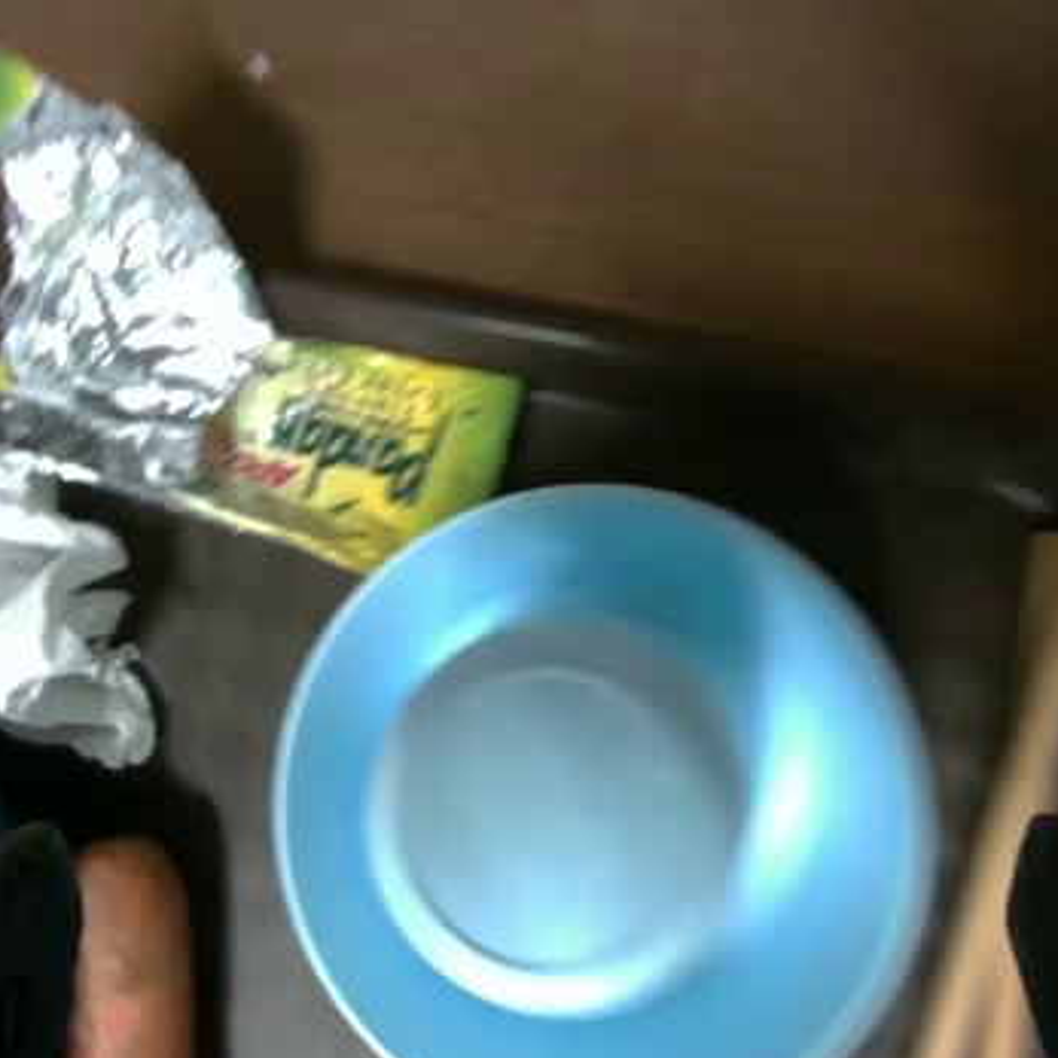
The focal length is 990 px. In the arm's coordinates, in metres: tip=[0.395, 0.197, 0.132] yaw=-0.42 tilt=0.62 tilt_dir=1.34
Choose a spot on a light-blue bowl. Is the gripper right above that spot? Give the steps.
Light-blue bowl: at (608, 818)
Where the gripper would land: (567, 847)
Offset right in the picture ≈ 0.006 m
Offset up in the picture ≈ 0.004 m
Picture right, in the arm's axes = (cos(yaw), sin(yaw)) = (cos(-0.42), sin(-0.42)) = (0.913, -0.408)
Picture up, in the arm's axes = (-sin(yaw), cos(yaw)) = (0.408, 0.913)
Move = offset right × picture right + offset up × picture up = 0.006 × (0.913, -0.408) + 0.004 × (0.408, 0.913) = (0.007, 0.001) m
New position = tip + move = (0.395, 0.197) + (0.007, 0.001) = (0.402, 0.198) m
Length of the move = √(0.007² + 0.001²) = 0.007 m
Lined up (within 0.02 m)? 0.007 < 0.02, so yes
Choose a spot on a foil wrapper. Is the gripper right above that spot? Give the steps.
Foil wrapper: at (135, 318)
Where the gripper would land: (567, 847)
Offset right in the picture ≈ -0.108 m
Offset up in the picture ≈ 0.112 m
Picture right, in the arm's axes = (cos(yaw), sin(yaw)) = (cos(-0.42), sin(-0.42)) = (0.913, -0.408)
Picture up, in the arm's axes = (-sin(yaw), cos(yaw)) = (0.408, 0.913)
Move = offset right × picture right + offset up × picture up = -0.108 × (0.913, -0.408) + 0.112 × (0.408, 0.913) = (-0.053, 0.146) m
New position = tip + move = (0.395, 0.197) + (-0.053, 0.146) = (0.342, 0.343) m
Length of the move = √((-0.053)² + 0.146²) = 0.155 m
Lined up (within 0.02 m)? 0.155 ≥ 0.02, so no
